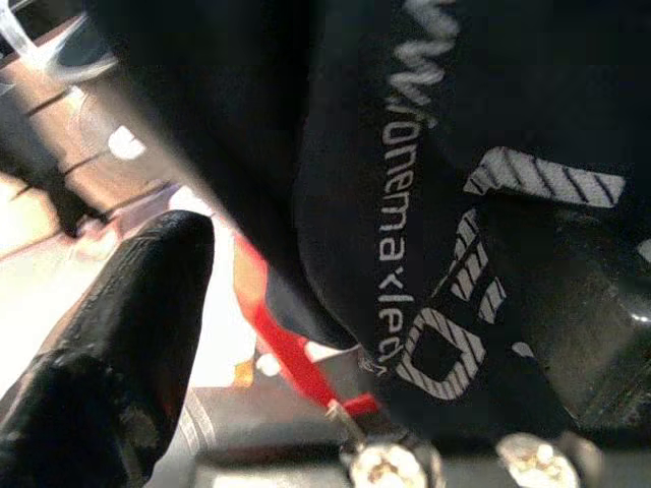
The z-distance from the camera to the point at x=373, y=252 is 11 cm.
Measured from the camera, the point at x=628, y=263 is 6 cm away.
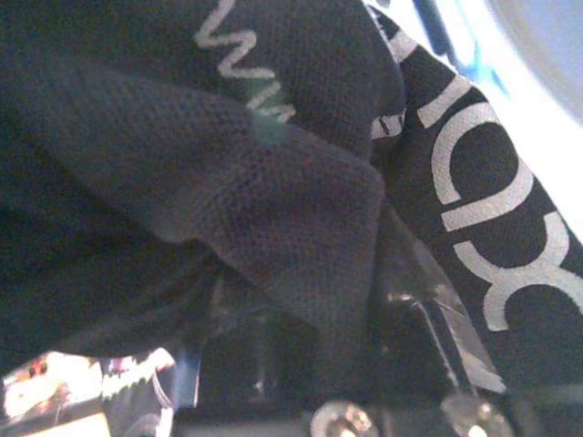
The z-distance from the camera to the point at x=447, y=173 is 8 cm.
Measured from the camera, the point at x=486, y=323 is 8 cm away.
